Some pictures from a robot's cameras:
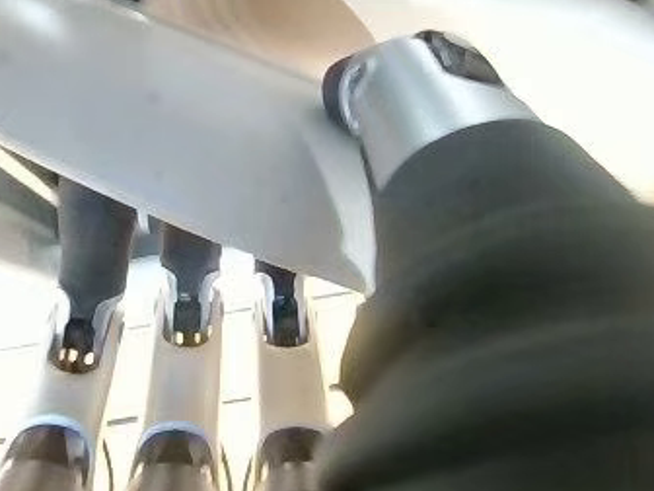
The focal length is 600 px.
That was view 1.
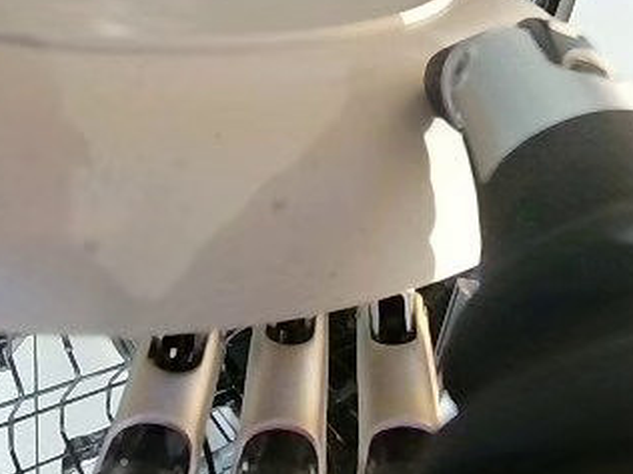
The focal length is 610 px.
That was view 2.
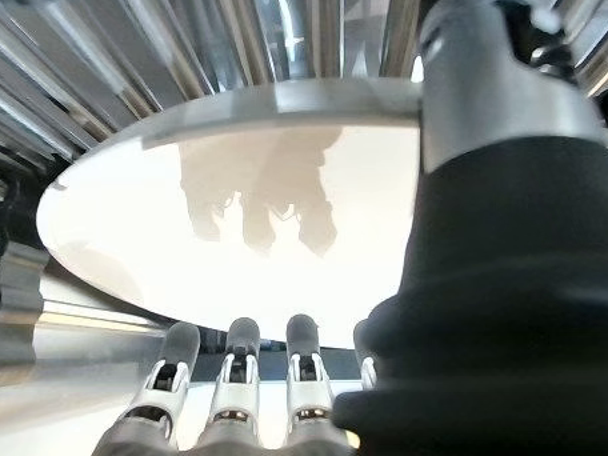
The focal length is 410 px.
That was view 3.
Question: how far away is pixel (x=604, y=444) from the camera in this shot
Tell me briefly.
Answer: The camera is 4.3 centimeters from pixel (x=604, y=444).

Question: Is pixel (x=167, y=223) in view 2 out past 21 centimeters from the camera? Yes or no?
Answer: No.

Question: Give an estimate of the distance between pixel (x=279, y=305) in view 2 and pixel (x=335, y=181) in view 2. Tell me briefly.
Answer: Estimated: 2.2 centimeters.

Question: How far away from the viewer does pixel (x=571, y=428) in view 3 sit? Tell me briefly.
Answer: 4.4 centimeters, roughly.

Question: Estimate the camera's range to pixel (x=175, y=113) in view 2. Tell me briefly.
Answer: About 9.7 centimeters.

